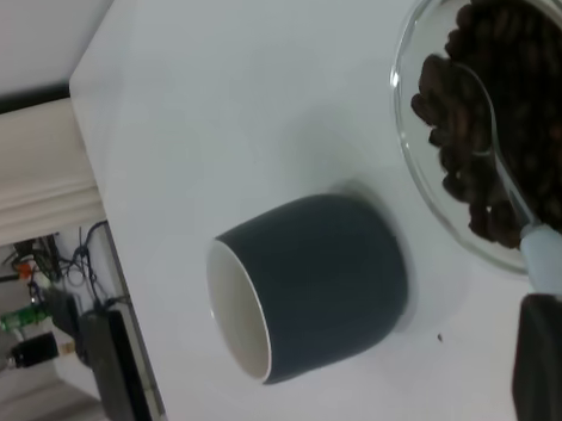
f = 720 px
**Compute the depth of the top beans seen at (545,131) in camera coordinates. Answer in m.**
0.198 m

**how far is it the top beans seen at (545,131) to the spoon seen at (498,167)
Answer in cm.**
2.1 cm

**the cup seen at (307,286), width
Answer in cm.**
11.1 cm

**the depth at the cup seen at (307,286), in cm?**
35.6 cm

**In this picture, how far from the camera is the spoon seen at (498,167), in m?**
0.214 m

